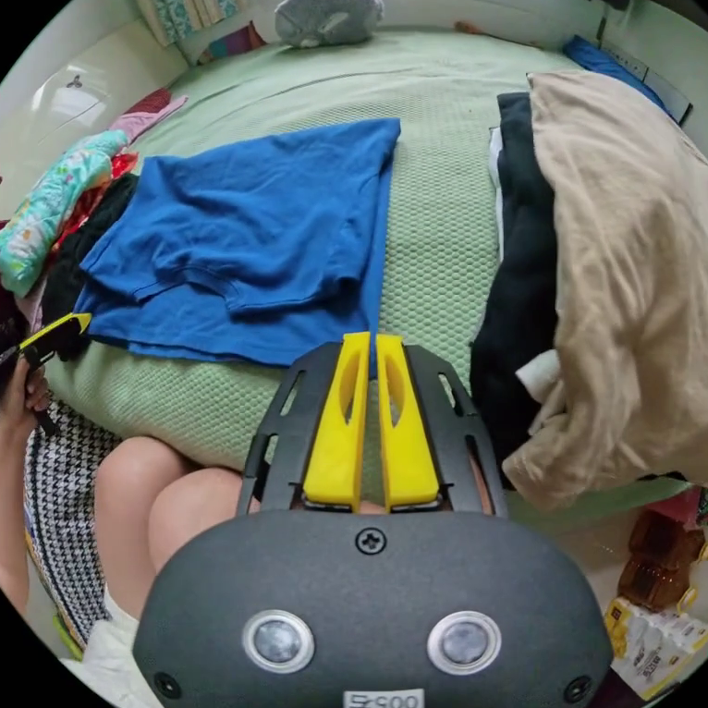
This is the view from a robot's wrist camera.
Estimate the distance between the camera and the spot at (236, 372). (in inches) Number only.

9.0

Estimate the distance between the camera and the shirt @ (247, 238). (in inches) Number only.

9.9

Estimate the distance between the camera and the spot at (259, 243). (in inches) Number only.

9.8

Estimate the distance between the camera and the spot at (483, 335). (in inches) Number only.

5.8

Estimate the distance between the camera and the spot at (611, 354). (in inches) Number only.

2.8

